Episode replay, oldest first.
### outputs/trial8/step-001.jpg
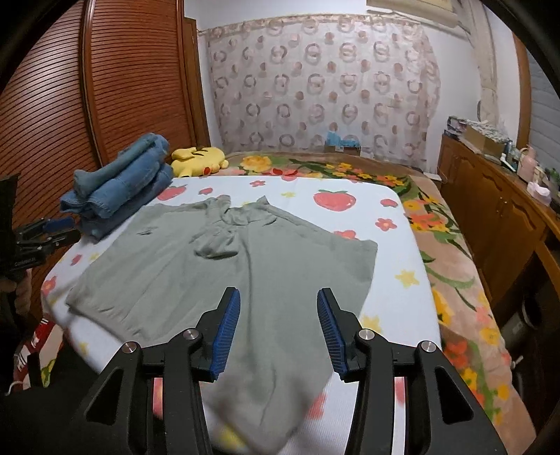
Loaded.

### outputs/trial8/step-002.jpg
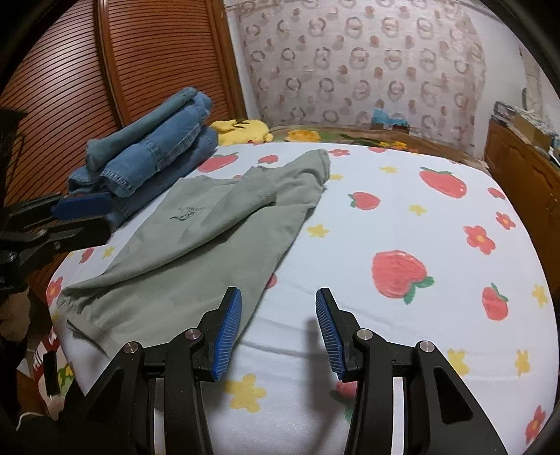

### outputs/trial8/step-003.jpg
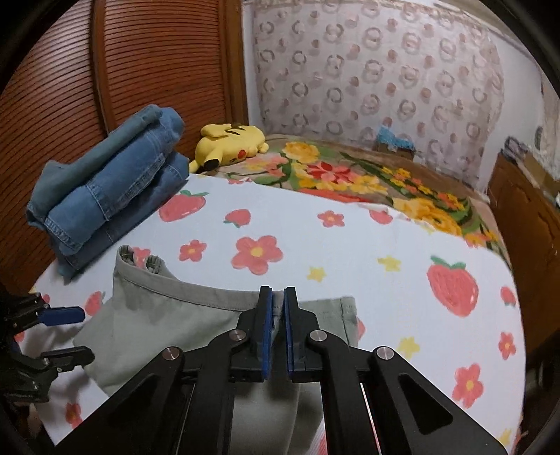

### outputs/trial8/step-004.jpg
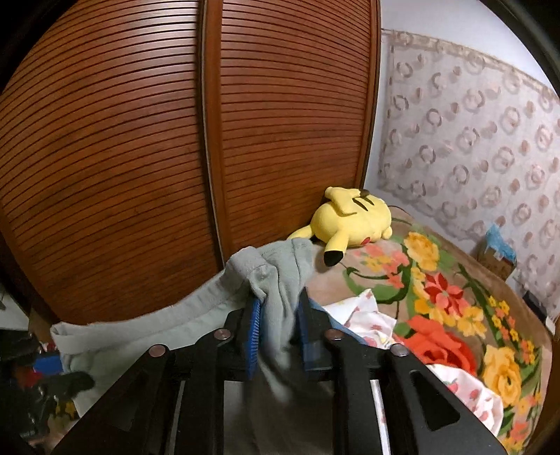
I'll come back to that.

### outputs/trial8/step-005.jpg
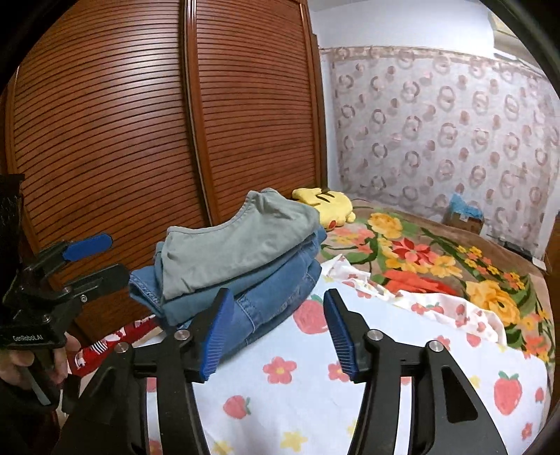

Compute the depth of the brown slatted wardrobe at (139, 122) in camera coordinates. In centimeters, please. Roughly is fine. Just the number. 52
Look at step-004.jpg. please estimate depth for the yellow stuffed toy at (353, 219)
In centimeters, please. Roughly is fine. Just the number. 76
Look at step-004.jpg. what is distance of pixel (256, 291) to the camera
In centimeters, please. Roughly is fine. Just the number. 11
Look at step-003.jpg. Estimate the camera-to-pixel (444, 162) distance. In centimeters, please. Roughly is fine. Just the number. 135
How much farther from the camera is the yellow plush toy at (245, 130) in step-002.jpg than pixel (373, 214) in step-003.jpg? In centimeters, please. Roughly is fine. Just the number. 76
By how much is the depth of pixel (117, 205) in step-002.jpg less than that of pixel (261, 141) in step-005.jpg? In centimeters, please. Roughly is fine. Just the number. 59
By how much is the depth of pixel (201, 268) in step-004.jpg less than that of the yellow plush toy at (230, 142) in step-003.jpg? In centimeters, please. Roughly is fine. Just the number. 17
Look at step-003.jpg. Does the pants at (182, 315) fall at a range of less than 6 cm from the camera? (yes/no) No.
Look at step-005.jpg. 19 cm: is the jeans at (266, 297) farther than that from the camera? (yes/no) Yes.
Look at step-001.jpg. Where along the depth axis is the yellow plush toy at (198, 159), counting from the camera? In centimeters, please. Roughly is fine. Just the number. 110
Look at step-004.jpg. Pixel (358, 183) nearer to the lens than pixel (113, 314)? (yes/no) No.
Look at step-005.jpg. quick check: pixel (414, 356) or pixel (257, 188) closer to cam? pixel (414, 356)
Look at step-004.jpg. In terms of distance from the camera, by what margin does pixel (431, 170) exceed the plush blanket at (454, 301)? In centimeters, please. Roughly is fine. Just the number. 73
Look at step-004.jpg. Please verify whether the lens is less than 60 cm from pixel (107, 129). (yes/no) Yes.
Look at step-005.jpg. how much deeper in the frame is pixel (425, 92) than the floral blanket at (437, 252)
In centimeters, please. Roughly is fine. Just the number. 29
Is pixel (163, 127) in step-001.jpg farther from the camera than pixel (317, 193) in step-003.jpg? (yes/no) Yes.
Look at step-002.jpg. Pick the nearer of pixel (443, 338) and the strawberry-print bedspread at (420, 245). pixel (443, 338)
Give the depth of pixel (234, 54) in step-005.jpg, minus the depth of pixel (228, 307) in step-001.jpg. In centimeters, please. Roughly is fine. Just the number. 51
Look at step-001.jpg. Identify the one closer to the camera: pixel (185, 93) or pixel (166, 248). pixel (166, 248)
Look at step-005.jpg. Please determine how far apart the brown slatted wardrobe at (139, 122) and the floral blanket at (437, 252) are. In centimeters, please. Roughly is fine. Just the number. 132
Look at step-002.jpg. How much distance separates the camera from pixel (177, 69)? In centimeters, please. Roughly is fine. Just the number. 72
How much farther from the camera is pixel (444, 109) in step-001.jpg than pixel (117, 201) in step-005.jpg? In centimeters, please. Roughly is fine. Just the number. 72
